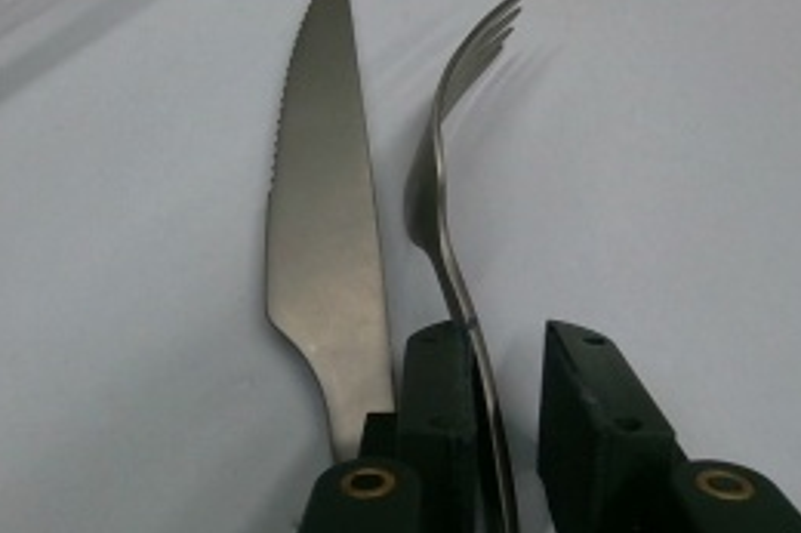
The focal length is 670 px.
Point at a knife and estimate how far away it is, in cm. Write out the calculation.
Position in the image: (325, 306)
Endpoints: (268, 220), (372, 210)
Size in the image = sqrt((372 - 268)^2 + (220 - 210)^2) = 104 px
True size: about 2.0 cm
Distance = focal length * true size / size in the image = 670 * 2.0 / 104 = 12.9 cm
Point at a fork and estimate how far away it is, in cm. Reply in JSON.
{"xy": [475, 53], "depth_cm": 15.1}
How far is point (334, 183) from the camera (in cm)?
13.2
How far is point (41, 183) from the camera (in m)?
0.13
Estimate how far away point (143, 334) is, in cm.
11.8
